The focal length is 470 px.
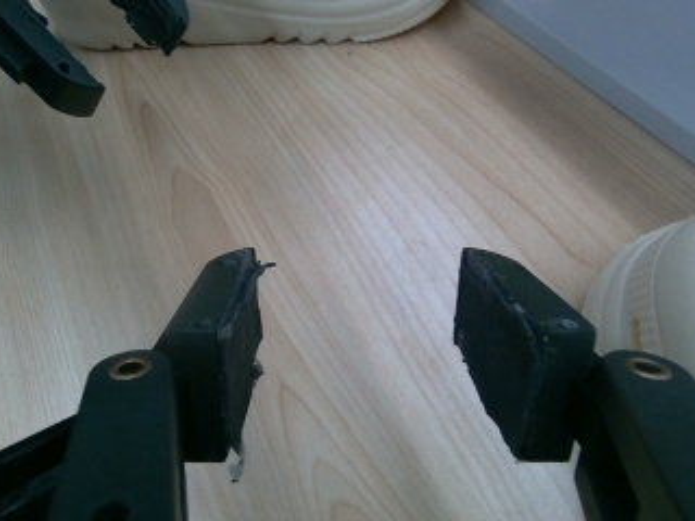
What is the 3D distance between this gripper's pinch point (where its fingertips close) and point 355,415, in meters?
0.082

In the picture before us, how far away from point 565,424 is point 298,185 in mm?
174

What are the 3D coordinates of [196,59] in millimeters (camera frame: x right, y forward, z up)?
(-92, 280, 122)

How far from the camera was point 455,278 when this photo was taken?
19.7cm

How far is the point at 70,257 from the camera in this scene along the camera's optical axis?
0.225 m

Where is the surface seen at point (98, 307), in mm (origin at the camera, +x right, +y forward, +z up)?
(-115, 211, -22)

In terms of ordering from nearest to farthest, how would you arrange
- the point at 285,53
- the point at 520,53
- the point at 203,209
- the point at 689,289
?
the point at 689,289
the point at 203,209
the point at 520,53
the point at 285,53

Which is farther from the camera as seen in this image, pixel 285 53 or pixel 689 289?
pixel 285 53

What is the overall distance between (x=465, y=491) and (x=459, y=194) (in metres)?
0.121

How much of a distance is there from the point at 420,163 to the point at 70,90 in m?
0.147

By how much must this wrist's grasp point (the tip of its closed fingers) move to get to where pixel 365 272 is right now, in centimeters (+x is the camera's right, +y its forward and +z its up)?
(0.5, 9.0, 0.1)

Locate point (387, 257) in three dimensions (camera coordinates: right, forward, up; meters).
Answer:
(0.017, 0.205, 0.001)

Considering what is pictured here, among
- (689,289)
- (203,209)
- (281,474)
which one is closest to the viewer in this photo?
(689,289)

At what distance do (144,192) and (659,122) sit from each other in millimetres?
244

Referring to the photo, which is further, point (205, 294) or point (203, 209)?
point (203, 209)

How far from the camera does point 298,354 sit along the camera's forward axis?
0.190m

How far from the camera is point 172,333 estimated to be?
2.81 inches

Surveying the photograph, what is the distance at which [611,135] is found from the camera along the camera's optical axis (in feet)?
0.723

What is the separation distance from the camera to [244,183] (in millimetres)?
233

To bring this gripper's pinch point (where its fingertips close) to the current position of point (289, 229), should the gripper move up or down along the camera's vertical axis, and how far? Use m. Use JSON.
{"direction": "up", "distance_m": 0.021}

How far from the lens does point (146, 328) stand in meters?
0.203

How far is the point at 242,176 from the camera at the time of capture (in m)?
0.235

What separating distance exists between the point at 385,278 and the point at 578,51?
0.486 ft

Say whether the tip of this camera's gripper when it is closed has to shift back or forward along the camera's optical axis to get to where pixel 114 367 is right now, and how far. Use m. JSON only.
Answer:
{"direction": "back", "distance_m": 0.045}

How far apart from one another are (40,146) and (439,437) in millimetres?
265

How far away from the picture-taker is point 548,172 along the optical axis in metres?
0.216

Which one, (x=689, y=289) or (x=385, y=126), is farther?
(x=385, y=126)
